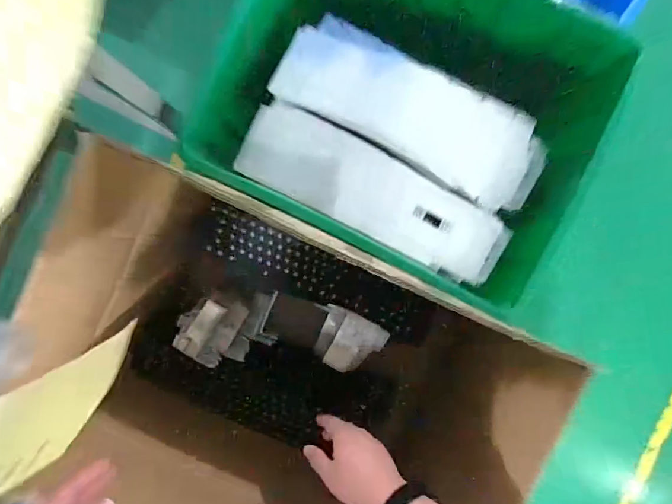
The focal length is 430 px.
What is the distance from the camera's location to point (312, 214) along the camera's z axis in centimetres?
69.6

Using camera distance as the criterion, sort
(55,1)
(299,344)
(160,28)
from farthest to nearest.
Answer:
(299,344)
(160,28)
(55,1)

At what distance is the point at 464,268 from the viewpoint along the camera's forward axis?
71.5 cm

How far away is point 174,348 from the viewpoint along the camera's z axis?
0.779 metres

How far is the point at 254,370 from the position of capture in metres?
0.856

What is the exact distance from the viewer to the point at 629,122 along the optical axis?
90.2 centimetres

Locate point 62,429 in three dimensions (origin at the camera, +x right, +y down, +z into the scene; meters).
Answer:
(-0.190, 0.124, 0.299)

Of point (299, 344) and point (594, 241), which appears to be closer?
point (594, 241)

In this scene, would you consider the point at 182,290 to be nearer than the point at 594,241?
No

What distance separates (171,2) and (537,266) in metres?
0.685

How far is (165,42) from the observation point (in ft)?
2.170

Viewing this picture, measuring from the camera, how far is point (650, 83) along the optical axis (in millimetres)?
859

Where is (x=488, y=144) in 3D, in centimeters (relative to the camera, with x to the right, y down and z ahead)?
(25.4, -17.9, 71.5)

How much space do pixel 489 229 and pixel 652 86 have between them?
0.492 m

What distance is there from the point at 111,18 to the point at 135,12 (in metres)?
0.035

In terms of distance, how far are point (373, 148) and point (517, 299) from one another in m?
0.347

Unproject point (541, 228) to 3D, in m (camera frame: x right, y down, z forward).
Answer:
(0.333, -0.038, 0.691)

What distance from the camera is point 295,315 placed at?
0.909 m

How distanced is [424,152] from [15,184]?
2.057 ft

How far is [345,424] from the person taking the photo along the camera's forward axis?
54.7 cm

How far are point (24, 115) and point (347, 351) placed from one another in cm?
63.9

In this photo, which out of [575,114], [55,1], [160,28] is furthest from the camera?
[575,114]

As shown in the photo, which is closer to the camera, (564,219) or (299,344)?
(564,219)
